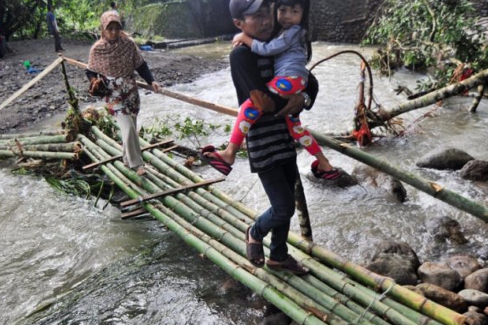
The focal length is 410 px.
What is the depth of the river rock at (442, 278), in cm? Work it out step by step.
Edges: (418, 268), (462, 281)
Real size ~ 30.9 cm
Size in pixels = sqrt((462 - 418)**2 + (281 - 268)**2) = 46 px
Depth = focal length * real size / size in pixels = 410 * 30.9 / 46 = 275.4 cm
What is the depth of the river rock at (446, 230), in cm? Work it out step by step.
Edges: (430, 231), (463, 231)
Real size ~ 29.6 cm
Size in pixels = 463 - 430 = 33 px
Depth = focal length * real size / size in pixels = 410 * 29.6 / 33 = 367.8 cm
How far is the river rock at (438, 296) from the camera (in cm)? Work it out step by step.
Edges: (415, 285), (467, 307)
Real size ~ 34.3 cm
Size in pixels = sqrt((467 - 415)**2 + (307 - 285)**2) = 56 px
Depth = focal length * real size / size in pixels = 410 * 34.3 / 56 = 251.1 cm
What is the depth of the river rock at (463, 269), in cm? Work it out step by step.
Edges: (458, 273), (477, 259)
Real size ~ 17.6 cm
Size in pixels = sqrt((477 - 458)**2 + (273 - 259)**2) = 24 px
Depth = focal length * real size / size in pixels = 410 * 17.6 / 24 = 300.7 cm
